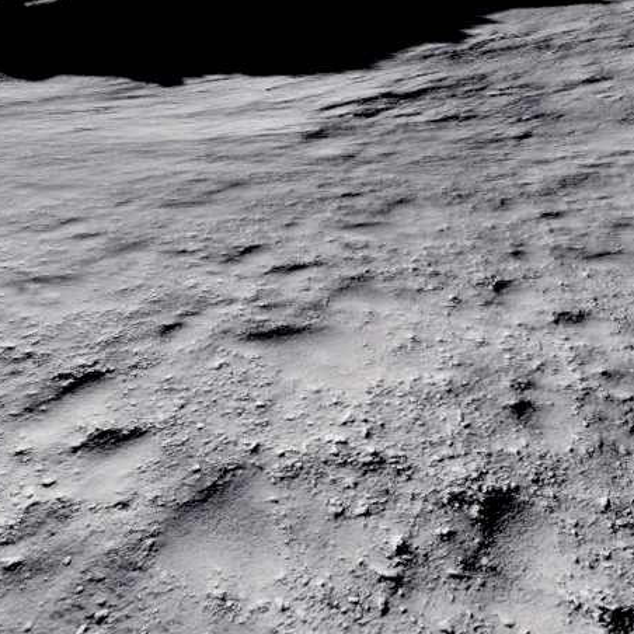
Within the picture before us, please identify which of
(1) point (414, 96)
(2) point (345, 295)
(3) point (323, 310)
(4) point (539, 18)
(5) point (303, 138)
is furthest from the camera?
(4) point (539, 18)

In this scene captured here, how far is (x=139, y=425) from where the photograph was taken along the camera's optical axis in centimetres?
407

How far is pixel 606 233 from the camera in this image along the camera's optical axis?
892cm

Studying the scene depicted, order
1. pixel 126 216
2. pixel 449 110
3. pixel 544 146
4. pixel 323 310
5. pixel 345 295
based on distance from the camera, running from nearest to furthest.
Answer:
1. pixel 323 310
2. pixel 345 295
3. pixel 126 216
4. pixel 544 146
5. pixel 449 110

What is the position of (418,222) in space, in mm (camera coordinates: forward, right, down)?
(9313, 1973, -1856)

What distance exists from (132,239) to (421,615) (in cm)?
764

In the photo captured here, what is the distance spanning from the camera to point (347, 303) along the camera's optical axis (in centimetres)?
648

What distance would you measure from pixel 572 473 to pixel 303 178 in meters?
9.64

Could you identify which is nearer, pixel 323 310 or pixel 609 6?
pixel 323 310

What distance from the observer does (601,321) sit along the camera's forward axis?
247 inches

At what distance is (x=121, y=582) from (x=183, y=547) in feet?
1.48

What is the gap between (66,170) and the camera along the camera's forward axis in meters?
12.5

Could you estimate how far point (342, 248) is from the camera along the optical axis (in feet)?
26.7

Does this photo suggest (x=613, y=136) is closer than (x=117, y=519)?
No

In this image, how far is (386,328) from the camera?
5911 mm

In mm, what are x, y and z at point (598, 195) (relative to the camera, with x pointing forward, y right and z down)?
(10688, 6089, -2615)

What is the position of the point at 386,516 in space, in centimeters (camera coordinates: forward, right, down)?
(346, 53, 155)

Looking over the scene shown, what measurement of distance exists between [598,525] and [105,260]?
744 centimetres

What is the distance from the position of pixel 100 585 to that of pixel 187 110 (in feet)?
74.7

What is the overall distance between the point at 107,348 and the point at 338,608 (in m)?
3.85

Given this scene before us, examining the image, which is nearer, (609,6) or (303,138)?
(303,138)

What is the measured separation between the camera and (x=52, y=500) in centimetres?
328

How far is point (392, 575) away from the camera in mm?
3066
